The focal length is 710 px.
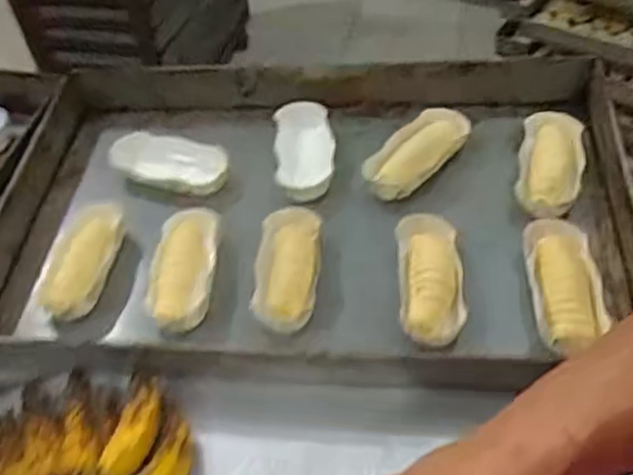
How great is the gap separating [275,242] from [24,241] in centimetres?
29.4

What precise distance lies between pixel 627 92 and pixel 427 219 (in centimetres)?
106.8

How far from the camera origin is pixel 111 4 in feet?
6.252

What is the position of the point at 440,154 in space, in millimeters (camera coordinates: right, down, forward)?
(139, -93, 802)

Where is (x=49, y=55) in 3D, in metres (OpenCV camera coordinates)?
(-0.793, -0.542, 2.070)

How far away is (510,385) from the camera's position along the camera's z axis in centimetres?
60.1

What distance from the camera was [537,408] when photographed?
419 millimetres

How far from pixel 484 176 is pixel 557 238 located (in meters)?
0.134

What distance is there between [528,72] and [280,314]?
430 mm

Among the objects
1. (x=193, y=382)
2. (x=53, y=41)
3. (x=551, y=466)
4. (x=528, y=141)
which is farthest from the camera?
(x=53, y=41)

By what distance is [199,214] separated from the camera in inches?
30.22

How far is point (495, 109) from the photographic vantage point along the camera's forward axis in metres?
0.872

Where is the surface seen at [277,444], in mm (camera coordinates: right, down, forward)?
(-34, 180, 613)

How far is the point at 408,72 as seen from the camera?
83.3 cm

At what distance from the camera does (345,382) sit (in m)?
0.648

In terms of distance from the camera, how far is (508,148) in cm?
81.5

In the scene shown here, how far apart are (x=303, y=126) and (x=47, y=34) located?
4.702 feet

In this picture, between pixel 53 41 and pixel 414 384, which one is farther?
pixel 53 41

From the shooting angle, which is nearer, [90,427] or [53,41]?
[90,427]

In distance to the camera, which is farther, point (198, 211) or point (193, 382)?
point (198, 211)

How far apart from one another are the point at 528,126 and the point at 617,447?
47.8cm

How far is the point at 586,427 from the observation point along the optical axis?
399 millimetres

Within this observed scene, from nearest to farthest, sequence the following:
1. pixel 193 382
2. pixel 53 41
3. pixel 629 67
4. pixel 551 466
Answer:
pixel 551 466
pixel 193 382
pixel 629 67
pixel 53 41
